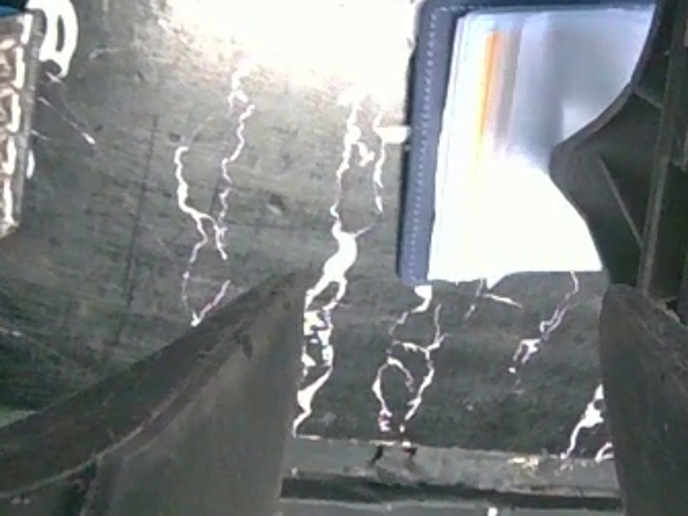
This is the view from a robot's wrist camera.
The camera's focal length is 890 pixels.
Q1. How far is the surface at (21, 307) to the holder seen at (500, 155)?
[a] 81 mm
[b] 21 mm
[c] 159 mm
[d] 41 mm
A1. c

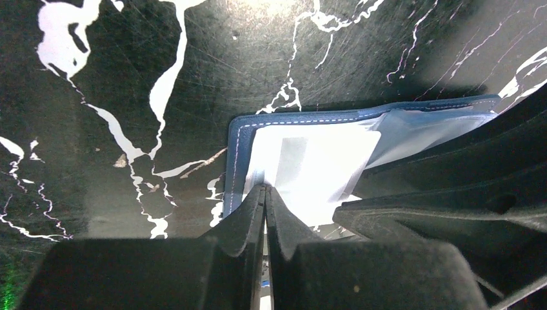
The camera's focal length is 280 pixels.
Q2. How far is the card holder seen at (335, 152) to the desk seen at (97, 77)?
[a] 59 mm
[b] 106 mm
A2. b

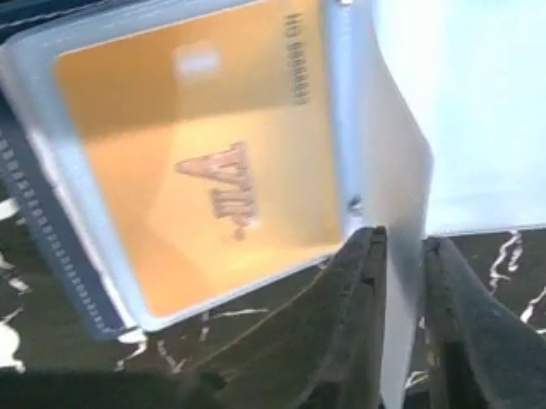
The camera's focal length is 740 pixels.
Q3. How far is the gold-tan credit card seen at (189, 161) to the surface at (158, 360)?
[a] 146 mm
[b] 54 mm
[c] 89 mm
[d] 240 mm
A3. c

